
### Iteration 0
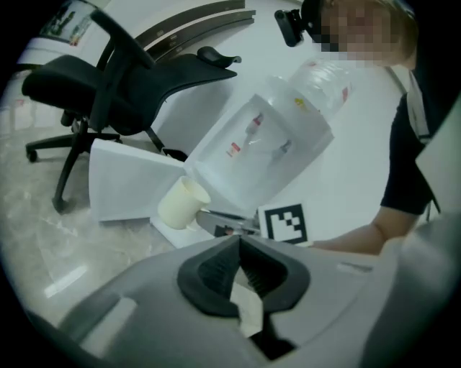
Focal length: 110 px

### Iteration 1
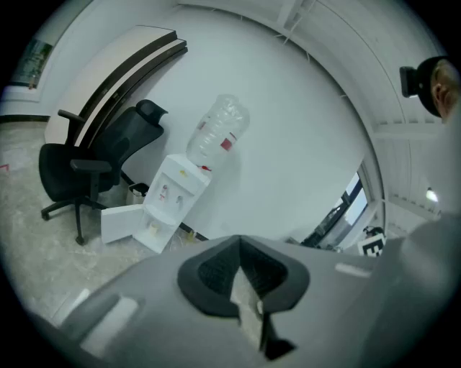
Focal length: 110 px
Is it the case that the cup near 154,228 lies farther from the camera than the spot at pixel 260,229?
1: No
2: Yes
1: No

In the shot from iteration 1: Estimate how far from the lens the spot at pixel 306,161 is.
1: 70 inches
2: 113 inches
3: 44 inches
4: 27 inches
3: 44 inches

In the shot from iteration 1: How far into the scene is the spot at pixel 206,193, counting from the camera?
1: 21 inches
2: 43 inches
2: 43 inches

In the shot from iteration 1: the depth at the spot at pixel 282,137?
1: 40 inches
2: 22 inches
1: 40 inches

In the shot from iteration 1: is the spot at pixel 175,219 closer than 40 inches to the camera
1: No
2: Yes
2: Yes

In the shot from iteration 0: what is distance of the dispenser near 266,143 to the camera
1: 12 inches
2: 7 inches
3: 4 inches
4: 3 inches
1: 12 inches

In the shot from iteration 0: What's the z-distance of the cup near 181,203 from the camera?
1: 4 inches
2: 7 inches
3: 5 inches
2: 7 inches

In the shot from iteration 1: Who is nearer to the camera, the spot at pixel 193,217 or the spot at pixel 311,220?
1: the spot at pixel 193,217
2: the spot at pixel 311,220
1: the spot at pixel 193,217

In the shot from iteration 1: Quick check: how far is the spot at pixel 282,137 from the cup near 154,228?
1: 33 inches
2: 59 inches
2: 59 inches

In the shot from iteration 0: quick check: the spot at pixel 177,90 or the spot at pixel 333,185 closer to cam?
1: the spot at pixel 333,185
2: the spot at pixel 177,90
2: the spot at pixel 177,90

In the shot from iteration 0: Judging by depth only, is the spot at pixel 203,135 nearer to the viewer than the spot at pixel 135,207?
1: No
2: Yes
1: No

